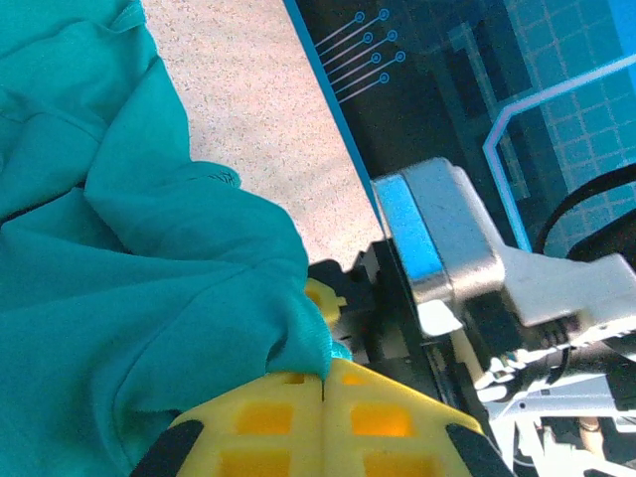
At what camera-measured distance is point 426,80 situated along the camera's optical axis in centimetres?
64.6

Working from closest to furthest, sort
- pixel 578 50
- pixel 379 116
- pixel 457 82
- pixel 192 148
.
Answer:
1. pixel 192 148
2. pixel 578 50
3. pixel 457 82
4. pixel 379 116

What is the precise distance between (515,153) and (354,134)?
11.04 inches

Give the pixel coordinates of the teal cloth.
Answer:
[150,299]

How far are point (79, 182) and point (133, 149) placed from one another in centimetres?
4.6

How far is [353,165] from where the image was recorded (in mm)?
683

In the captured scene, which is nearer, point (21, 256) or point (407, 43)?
point (21, 256)

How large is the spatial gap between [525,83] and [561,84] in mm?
49

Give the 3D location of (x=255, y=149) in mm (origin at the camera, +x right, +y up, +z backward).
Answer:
(-76, 108, -471)

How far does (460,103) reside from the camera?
24.95 inches

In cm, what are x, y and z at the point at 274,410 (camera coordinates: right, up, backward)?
(-0.8, -3.2, -7.1)

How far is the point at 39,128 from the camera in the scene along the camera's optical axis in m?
0.24

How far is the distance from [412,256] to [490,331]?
0.03m

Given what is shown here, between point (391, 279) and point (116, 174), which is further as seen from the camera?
point (116, 174)

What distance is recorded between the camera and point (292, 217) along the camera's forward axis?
496 millimetres

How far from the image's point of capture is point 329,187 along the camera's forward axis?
1.940ft

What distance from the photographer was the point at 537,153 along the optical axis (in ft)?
1.99

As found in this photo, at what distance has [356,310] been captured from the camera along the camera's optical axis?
0.16 m
